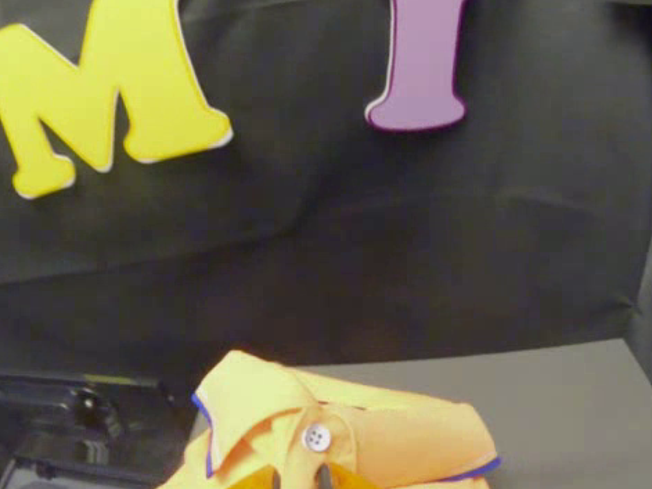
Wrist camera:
The depth of the orange shirt at column 352, row 445 is 13.6 centimetres.
In this image, the depth of point column 481, row 250 is roughly 68.1 centimetres.
The straight-line distance between point column 51, row 452 and the orange shirt at column 352, row 445 is 55.6 centimetres.
Between point column 100, row 58 and point column 337, row 154, the distance is 37.0 centimetres.
The camera is separated from point column 479, row 105 by 57.3 centimetres.
Measured point to point, point column 481, row 250 and point column 8, row 78 are 79.9 centimetres apart.
The straight-line distance between point column 24, row 45 and point column 479, row 105 is 66.5 centimetres.
The estimated depth of point column 337, row 154 from the camera is 60.9 centimetres.
